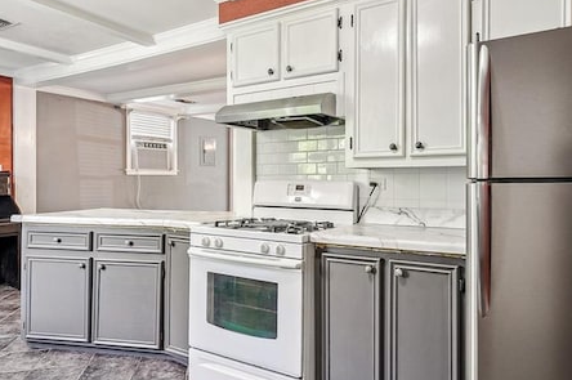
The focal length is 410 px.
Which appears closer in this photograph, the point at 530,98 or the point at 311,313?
the point at 530,98

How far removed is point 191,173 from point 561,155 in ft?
22.2

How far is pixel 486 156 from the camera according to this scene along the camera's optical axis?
1.23m

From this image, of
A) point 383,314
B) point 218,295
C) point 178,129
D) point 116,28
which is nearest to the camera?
point 383,314

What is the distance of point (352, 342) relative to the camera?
2019mm

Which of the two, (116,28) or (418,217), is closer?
(418,217)

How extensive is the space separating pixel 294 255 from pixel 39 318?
2188 millimetres

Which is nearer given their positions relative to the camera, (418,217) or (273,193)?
(418,217)

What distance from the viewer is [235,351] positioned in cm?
231

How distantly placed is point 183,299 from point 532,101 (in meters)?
2.28

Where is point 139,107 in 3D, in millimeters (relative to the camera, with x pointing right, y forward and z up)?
(-2303, 6649, 1321)

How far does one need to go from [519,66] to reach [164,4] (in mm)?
2768

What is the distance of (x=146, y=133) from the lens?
6.79 metres

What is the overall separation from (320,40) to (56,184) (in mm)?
4618

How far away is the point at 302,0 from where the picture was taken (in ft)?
8.54

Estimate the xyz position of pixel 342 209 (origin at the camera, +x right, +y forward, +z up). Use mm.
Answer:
(364, 2601, -121)

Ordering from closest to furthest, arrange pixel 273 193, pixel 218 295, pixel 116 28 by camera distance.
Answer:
pixel 218 295 < pixel 273 193 < pixel 116 28

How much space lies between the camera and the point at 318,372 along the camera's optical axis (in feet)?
7.04

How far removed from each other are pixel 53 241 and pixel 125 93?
3.57 m

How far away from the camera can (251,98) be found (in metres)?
2.85

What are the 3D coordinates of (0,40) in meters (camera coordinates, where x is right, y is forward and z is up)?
(-2.70, 4.05, 1.43)

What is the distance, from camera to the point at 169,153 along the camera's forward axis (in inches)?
280

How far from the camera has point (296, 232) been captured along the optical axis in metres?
2.15
